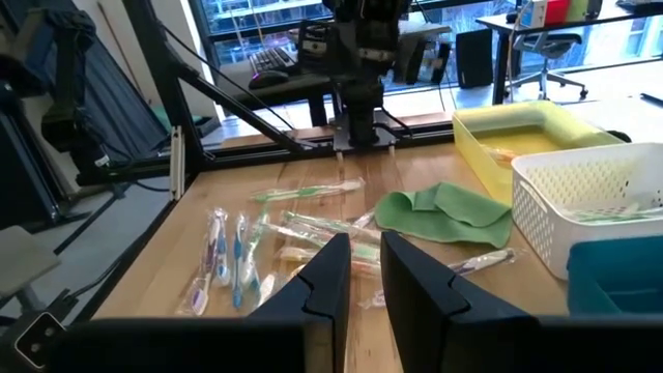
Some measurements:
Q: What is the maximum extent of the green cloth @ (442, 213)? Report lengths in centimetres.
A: 18.4 centimetres
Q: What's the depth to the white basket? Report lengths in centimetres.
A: 43.9 centimetres
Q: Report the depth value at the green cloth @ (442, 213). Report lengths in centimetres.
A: 47.9 centimetres
